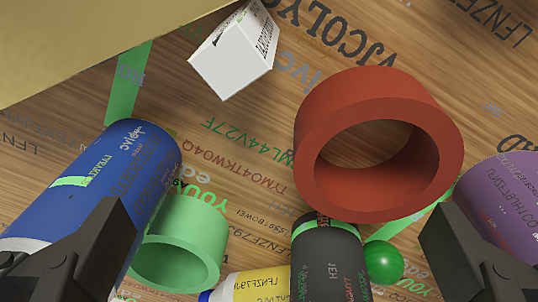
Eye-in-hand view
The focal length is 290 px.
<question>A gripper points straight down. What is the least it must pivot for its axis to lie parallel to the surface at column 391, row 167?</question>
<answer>0 degrees</answer>
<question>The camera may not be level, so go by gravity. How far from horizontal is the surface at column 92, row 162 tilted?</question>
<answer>90 degrees</answer>
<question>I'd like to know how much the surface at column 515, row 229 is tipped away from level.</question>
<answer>90 degrees</answer>
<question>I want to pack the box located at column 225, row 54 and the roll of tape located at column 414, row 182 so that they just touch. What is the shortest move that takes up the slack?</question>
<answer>4.5cm</answer>
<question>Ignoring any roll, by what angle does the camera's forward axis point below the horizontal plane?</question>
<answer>53 degrees</answer>
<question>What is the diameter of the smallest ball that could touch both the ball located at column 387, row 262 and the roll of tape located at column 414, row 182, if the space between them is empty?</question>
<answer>7.1cm</answer>
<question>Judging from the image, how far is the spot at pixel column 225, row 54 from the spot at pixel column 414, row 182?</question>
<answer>15.5cm</answer>
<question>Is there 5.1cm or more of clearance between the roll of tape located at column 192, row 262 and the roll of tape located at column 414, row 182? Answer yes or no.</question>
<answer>yes</answer>
